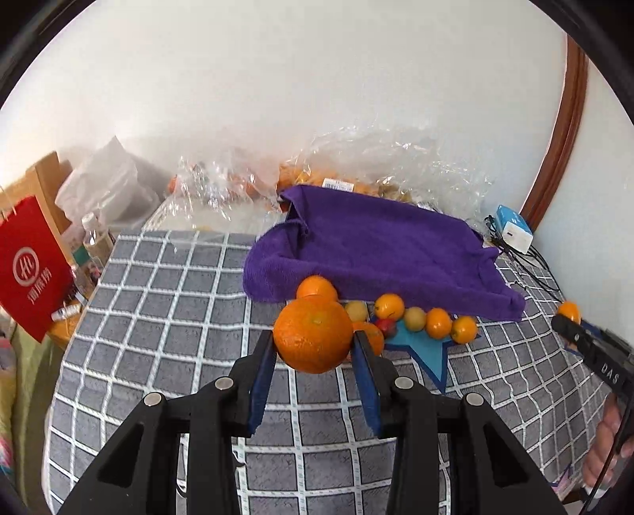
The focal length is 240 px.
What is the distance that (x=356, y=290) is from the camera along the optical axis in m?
0.26

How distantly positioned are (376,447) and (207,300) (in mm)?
218

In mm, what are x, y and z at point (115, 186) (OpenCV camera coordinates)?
(-397, -174, 339)

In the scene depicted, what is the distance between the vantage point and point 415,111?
1.337 feet

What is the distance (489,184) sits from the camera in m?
0.41

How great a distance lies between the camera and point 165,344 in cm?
19.6

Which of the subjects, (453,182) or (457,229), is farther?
(453,182)

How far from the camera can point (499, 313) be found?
27.1 centimetres

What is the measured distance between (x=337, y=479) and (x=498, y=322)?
300 mm

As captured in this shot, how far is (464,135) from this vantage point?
0.43 m

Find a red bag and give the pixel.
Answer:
[31, 269]

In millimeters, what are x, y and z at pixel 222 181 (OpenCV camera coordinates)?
(-146, -146, 345)

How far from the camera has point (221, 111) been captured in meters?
0.40

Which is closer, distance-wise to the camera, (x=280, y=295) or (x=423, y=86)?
(x=280, y=295)

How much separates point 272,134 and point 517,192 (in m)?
0.71

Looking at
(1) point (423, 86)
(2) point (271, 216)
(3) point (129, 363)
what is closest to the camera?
(3) point (129, 363)

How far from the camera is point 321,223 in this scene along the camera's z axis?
37.4 centimetres

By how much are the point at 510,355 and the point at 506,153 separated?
1.784 feet

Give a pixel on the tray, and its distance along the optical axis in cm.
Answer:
(380, 246), 35.2 cm
